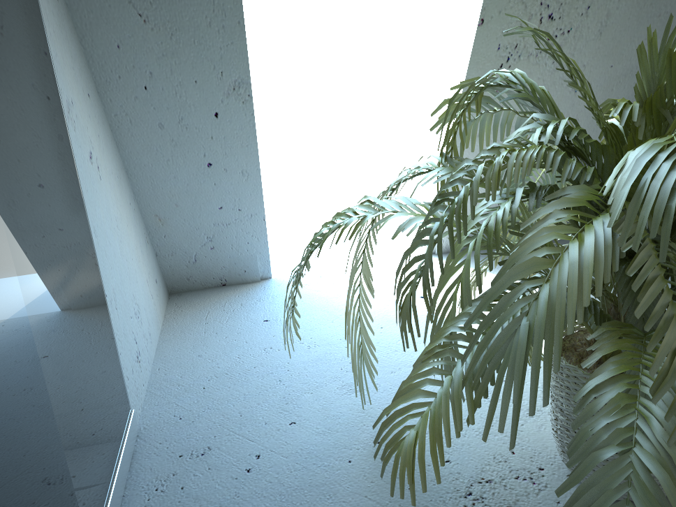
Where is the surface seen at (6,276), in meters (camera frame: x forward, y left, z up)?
(0.89, 0.47, -0.03)

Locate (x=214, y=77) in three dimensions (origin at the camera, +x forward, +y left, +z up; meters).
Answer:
(1.74, 0.35, 0.49)

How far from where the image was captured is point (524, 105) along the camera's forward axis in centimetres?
113

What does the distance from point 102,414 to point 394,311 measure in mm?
1096

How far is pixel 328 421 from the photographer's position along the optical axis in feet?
5.00

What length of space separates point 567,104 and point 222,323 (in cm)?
141

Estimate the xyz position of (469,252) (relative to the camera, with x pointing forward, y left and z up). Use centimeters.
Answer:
(99, -21, 0)

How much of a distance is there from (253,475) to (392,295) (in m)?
1.05

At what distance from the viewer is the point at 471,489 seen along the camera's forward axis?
4.07ft

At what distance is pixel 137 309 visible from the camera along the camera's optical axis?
182 cm

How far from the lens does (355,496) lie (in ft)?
4.12

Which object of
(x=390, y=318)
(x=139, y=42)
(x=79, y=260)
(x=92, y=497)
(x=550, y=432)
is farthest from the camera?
(x=390, y=318)

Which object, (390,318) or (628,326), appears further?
(390,318)

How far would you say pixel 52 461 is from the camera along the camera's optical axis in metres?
0.96

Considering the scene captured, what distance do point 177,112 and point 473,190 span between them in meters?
1.19

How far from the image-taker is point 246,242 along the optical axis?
2.36m

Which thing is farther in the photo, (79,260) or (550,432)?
(550,432)

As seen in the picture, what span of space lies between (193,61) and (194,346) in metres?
0.89

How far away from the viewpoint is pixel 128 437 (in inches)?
57.1

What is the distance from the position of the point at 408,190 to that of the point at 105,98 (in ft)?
4.70

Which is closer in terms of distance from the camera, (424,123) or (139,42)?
(139,42)

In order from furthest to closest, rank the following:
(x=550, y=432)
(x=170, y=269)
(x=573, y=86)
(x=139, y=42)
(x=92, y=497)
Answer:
(x=170, y=269)
(x=139, y=42)
(x=550, y=432)
(x=92, y=497)
(x=573, y=86)

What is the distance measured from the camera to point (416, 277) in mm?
904
